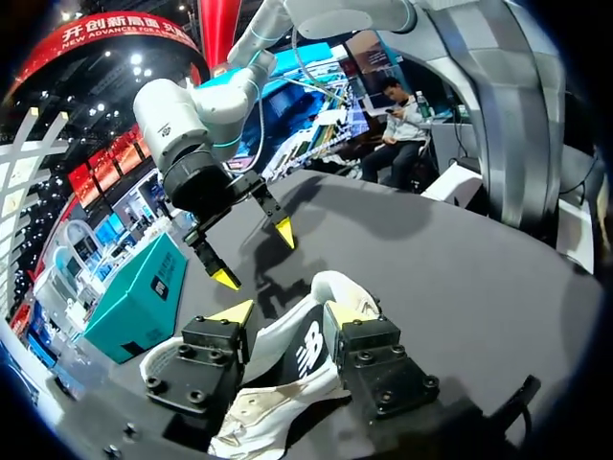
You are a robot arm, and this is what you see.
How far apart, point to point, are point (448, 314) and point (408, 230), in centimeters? 17.0 cm
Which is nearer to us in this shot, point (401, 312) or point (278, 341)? point (278, 341)
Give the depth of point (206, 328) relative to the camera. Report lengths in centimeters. 7.4 cm
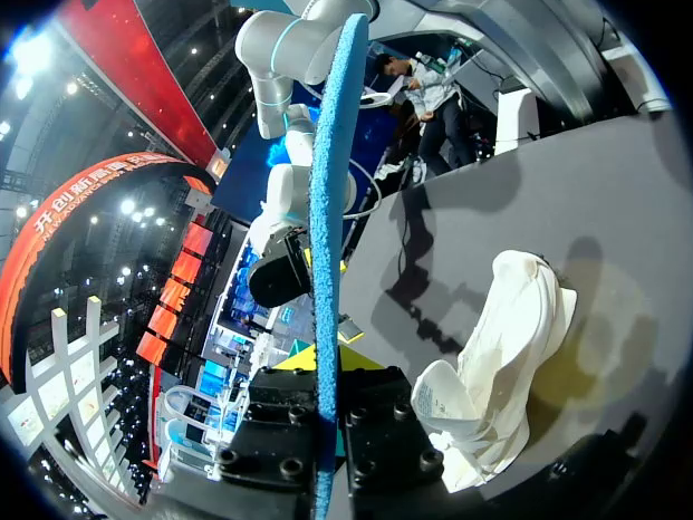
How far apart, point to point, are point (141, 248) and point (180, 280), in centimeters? 156.8 cm
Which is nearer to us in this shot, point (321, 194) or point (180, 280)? point (321, 194)
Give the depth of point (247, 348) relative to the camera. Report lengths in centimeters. 553.4 cm
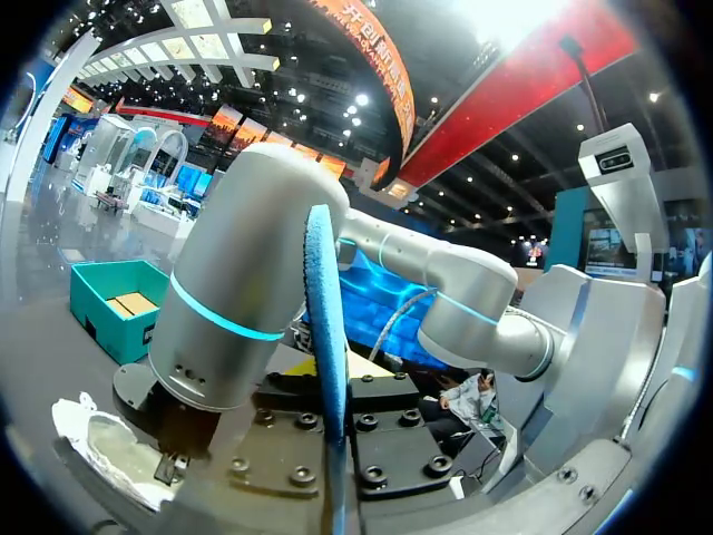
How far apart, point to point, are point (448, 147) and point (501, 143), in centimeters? 153.0 cm
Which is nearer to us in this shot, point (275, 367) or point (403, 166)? point (275, 367)
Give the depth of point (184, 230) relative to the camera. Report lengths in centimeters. 411.8 cm
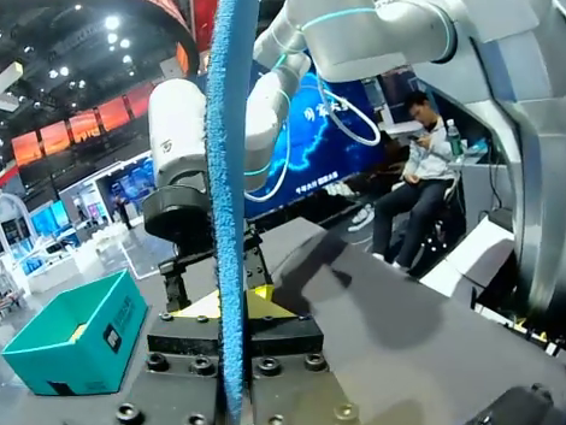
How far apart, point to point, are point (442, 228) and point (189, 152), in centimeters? 202.1 cm
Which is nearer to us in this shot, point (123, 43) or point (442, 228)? point (442, 228)
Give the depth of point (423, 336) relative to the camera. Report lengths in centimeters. 30.8 cm
